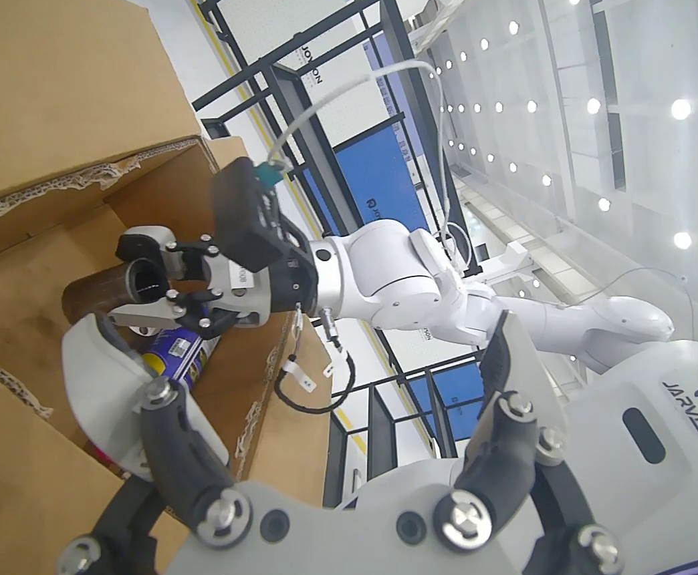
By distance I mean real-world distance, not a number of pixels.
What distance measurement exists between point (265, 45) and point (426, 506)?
129.97 inches

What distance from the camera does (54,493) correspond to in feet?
0.382

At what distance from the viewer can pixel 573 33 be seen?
385.1 cm

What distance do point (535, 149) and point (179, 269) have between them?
242.07 inches

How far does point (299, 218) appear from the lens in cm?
311.1

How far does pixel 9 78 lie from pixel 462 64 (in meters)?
6.906

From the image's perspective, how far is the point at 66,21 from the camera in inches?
7.52

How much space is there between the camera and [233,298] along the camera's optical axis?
252 mm

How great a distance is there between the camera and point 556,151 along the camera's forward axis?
15.744 ft

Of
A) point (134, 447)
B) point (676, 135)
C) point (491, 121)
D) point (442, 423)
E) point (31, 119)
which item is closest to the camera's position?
point (134, 447)

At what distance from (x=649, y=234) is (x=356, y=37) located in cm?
509.3

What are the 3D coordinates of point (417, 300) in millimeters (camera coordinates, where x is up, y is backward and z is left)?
(-12, -301, -64)

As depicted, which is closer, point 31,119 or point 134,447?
point 134,447

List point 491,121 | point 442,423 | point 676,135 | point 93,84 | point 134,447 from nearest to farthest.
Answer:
1. point 134,447
2. point 93,84
3. point 442,423
4. point 676,135
5. point 491,121

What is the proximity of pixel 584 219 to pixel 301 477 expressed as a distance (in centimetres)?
601.0

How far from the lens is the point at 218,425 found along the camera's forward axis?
0.284 m

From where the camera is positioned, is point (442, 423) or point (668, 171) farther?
point (668, 171)

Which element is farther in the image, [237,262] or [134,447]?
[237,262]

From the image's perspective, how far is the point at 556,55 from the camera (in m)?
4.198

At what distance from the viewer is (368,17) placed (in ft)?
8.441

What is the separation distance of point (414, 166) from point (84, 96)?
3015 mm

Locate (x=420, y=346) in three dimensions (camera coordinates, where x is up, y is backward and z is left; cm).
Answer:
(-66.4, -355.9, -79.4)

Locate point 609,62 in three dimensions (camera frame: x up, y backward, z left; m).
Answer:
(2.739, -3.736, -3.159)
